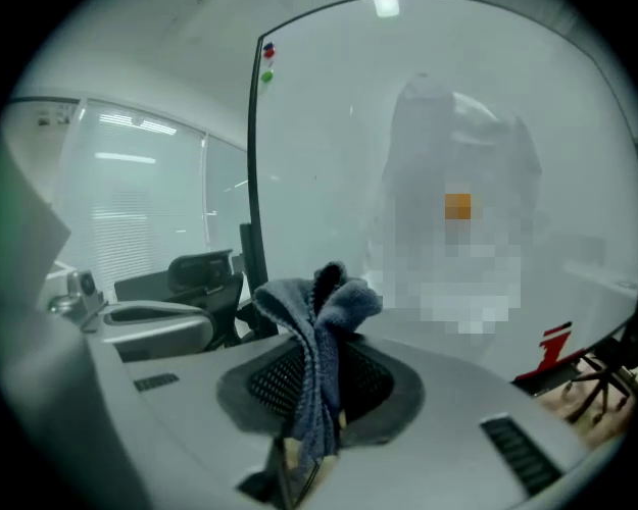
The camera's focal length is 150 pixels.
| the spot at pixel (365, 298) depth from viewpoint | 8 cm |
| distance from camera to the spot at pixel (358, 254) | 19 cm |
| distance camera to the spot at pixel (194, 347) | 9 cm |
| the spot at pixel (324, 254) camera depth | 21 cm |
| less depth (the spot at pixel (395, 164) vs the spot at pixel (304, 248)) | The spot at pixel (395, 164) |
| direct distance the spot at pixel (395, 164)–the spot at pixel (358, 254) | 12 cm |
| the spot at pixel (365, 298) → the spot at pixel (194, 347) length | 14 cm |
| point-to-point distance the spot at pixel (324, 254)–the spot at pixel (308, 238) | 3 cm |
